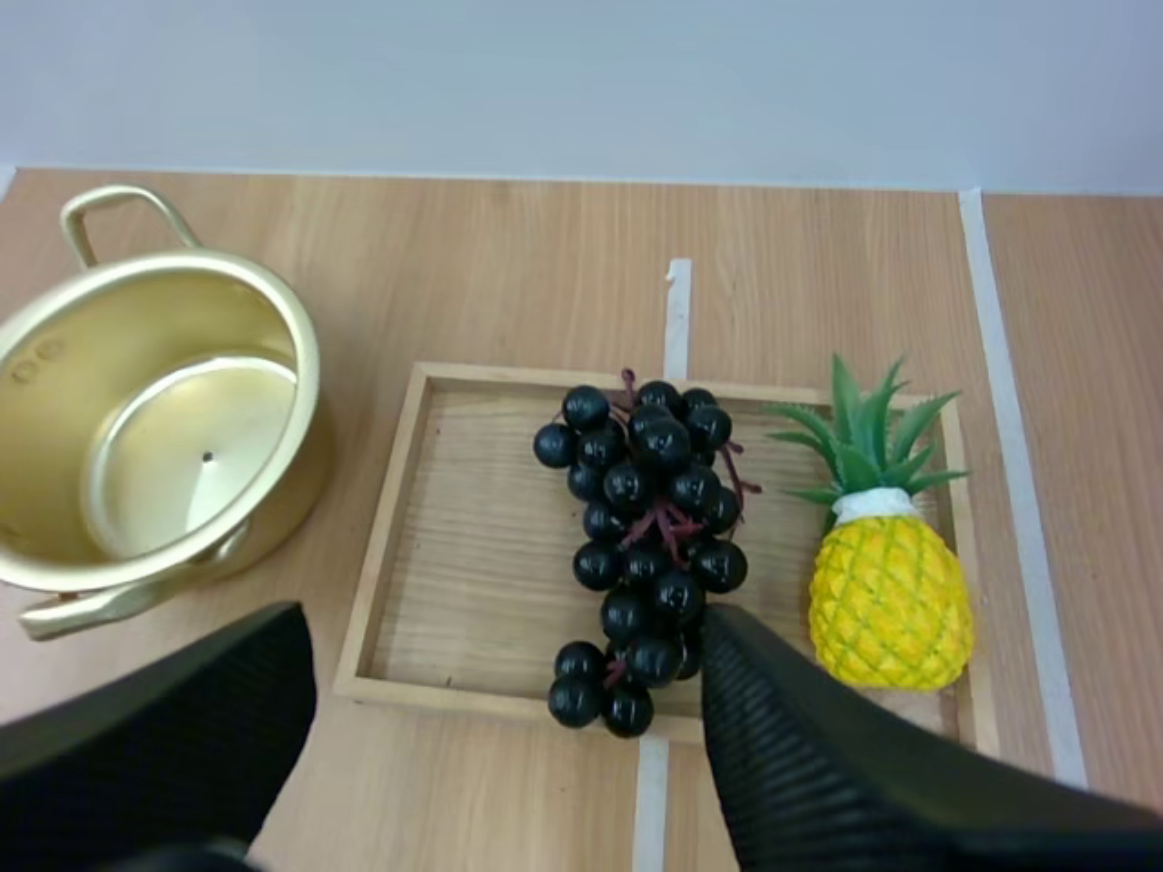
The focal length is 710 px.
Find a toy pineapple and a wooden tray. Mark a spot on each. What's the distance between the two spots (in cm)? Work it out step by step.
Toy pineapple: at (891, 618), depth ≈ 24.8 cm
Wooden tray: at (469, 600), depth ≈ 31.9 cm
Offset in the image plane ≈ 16.0 cm
Depth offset = 31.9 − 24.8 = 7.1 cm
Total distance = √(offset in the image plane² + depth offset²) = √(16.0² + 7.1²) = 17.5 cm
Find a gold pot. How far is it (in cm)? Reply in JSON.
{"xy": [168, 435], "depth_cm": 36.7}
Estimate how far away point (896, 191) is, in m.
0.41
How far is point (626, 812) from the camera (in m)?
0.29
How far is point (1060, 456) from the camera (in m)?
0.34
